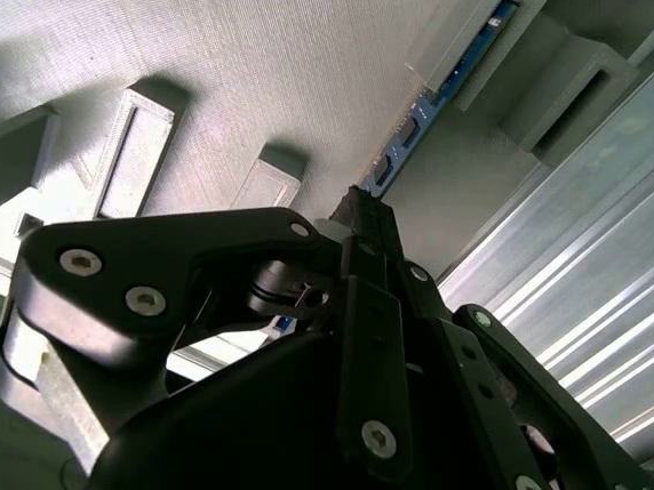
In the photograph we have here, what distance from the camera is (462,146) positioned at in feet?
0.538

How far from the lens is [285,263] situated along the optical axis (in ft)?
0.359

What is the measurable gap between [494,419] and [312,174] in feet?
0.373

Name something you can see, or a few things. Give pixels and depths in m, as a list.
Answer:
- matte grey plastic fixture plate (228, 72): 0.152 m

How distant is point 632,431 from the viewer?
0.252 meters

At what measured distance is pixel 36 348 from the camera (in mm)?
74

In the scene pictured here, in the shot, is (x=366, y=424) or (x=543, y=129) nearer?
(x=366, y=424)

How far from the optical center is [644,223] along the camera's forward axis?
0.606ft

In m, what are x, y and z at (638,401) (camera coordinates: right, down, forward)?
(0.168, 0.085, 0.240)

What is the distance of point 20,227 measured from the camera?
193 millimetres

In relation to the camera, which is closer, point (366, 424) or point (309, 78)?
point (366, 424)

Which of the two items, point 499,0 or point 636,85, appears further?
point 636,85

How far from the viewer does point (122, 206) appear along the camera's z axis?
0.169 metres

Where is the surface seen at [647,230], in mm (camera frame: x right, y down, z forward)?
(134, -6, 186)

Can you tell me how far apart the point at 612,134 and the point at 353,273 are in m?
0.123

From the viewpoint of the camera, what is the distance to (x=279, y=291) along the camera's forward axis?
113 mm

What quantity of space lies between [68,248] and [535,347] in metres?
0.213

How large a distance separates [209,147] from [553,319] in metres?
0.172
